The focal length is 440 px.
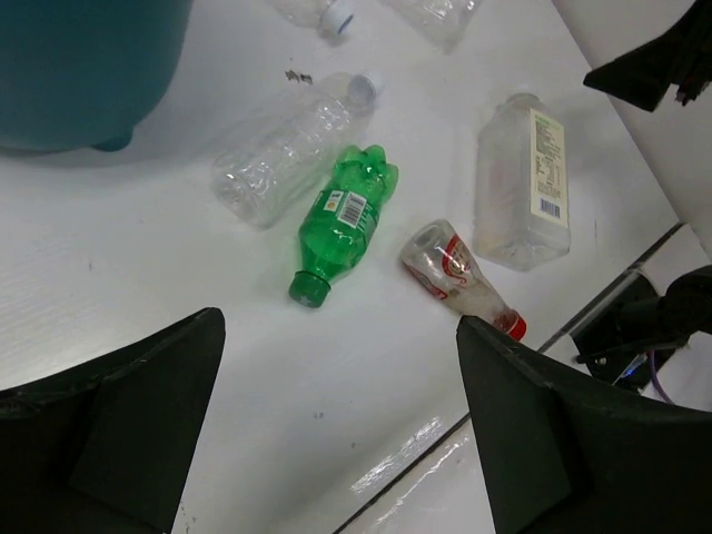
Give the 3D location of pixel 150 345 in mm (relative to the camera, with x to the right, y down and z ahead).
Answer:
(-49, 18, 105)

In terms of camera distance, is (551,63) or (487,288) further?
(551,63)

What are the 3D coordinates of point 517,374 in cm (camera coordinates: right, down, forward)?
(3.4, 2.2, 9.2)

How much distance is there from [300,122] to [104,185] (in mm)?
191

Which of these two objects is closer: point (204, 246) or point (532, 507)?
point (532, 507)

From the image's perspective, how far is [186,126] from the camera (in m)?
0.38

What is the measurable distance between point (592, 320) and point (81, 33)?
22.48 inches

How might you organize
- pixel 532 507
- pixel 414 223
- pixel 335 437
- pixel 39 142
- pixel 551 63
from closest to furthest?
pixel 532 507 < pixel 39 142 < pixel 335 437 < pixel 414 223 < pixel 551 63

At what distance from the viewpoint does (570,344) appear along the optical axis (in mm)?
515

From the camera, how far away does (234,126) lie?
40.2 centimetres

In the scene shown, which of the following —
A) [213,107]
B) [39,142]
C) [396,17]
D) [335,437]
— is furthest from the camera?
[396,17]

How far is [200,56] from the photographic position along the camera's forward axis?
0.41 m

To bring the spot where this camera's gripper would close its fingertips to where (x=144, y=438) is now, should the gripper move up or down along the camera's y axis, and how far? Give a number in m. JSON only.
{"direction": "down", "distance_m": 0.020}

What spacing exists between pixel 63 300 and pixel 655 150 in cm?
84.7

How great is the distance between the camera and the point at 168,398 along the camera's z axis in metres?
0.11

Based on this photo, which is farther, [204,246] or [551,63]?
[551,63]

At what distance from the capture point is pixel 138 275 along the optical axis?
0.33 meters

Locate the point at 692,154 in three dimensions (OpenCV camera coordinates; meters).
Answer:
(0.533, -0.185, 0.684)

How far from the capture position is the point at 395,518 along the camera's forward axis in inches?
14.38

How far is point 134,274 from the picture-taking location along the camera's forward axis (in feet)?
1.08

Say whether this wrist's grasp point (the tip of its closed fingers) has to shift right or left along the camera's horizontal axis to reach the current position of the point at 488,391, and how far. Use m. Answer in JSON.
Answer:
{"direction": "right", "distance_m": 0.040}

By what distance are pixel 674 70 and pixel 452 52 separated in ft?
0.87

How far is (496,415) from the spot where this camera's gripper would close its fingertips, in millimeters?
62

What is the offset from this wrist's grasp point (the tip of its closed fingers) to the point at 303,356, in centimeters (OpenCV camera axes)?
(-3.9, 5.6, 22.2)

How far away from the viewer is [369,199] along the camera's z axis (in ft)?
1.25

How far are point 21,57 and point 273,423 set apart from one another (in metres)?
0.28

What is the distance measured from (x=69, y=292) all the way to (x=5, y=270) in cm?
4.1
